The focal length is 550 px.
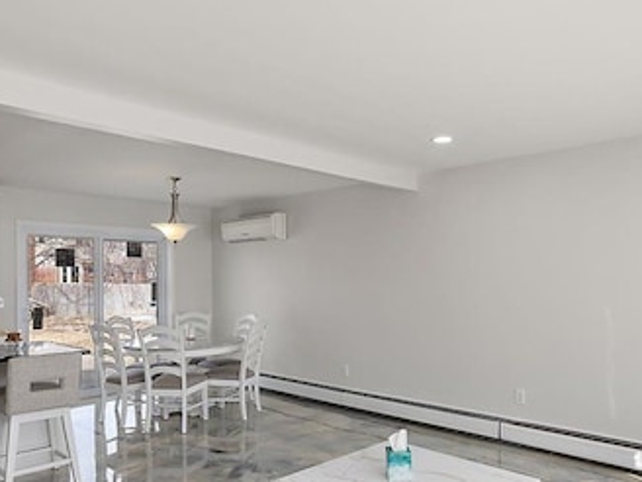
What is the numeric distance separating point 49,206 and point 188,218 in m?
1.72

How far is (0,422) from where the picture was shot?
3717 millimetres

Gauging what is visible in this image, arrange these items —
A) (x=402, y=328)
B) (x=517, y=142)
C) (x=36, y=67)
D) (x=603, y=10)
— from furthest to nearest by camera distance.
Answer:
(x=402, y=328)
(x=517, y=142)
(x=36, y=67)
(x=603, y=10)

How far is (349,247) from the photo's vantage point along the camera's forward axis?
5.97m

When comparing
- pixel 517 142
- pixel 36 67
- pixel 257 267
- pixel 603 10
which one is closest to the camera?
pixel 603 10

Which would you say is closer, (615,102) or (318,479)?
(318,479)

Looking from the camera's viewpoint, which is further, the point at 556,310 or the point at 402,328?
the point at 402,328

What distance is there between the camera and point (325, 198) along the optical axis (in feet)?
20.6

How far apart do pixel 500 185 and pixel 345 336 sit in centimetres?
235

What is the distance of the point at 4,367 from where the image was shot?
379 centimetres

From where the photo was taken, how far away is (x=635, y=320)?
3.86 m

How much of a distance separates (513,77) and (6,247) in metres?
5.59

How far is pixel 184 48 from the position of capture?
2566mm

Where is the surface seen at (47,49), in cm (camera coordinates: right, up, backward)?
(-121, 84, -262)

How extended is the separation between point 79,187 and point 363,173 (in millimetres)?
3295

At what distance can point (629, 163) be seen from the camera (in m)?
3.94

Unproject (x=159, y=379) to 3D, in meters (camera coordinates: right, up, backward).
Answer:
(-1.52, -1.33, -5.24)

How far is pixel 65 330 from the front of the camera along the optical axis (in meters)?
6.66

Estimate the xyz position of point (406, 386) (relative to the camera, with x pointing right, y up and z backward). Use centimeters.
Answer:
(85, -146, -533)

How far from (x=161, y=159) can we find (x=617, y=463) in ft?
14.2

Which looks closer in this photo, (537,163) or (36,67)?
(36,67)

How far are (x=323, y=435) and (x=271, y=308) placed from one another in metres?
2.39

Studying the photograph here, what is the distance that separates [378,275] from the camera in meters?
5.65
